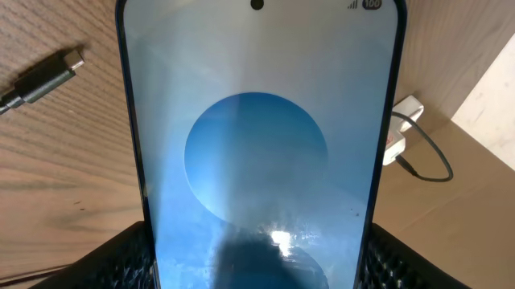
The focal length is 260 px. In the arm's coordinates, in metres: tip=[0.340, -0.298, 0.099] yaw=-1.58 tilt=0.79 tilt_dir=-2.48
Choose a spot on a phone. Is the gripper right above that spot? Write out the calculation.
Phone: at (260, 76)
Spot straight below the gripper: (256, 237)
Offset right in the picture ~ 0.019 m
Offset up in the picture ~ 0.047 m
Picture right, in the arm's axes = (cos(yaw), sin(yaw)) = (cos(-1.58), sin(-1.58)) = (-0.009, -1.000)
Picture up, in the arm's axes = (-sin(yaw), cos(yaw)) = (1.000, -0.009)
Move = offset right * picture right + offset up * picture up = 0.019 * (-0.009, -1.000) + 0.047 * (1.000, -0.009) = (0.047, -0.019) m
Goal = tip + move = (0.340, -0.298) + (0.047, -0.019) = (0.387, -0.317) m
Distance to move = sqrt(0.047**2 + (-0.019)**2) = 0.051 m
Lined up (within 0.02 m)? 0.051 >= 0.02, so no
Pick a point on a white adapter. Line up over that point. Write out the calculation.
White adapter: at (410, 107)
Spot straight below the gripper: (256, 237)
Offset right in the picture ~ 0.317 m
Offset up in the picture ~ -0.211 m (as if seen from straight overhead; perspective puts the point's pixel above the landing spot)
Picture right, in the arm's axes = (cos(yaw), sin(yaw)) = (cos(-1.58), sin(-1.58)) = (-0.009, -1.000)
Picture up, in the arm's axes = (-sin(yaw), cos(yaw)) = (1.000, -0.009)
Move = offset right * picture right + offset up * picture up = 0.317 * (-0.009, -1.000) + (-0.211) * (1.000, -0.009) = (-0.214, -0.315) m
Goal = tip + move = (0.340, -0.298) + (-0.214, -0.315) = (0.126, -0.613) m
Distance to move = sqrt((-0.214)**2 + (-0.315)**2) = 0.381 m
Already lined up (within 0.02 m)? 0.381 >= 0.02, so no
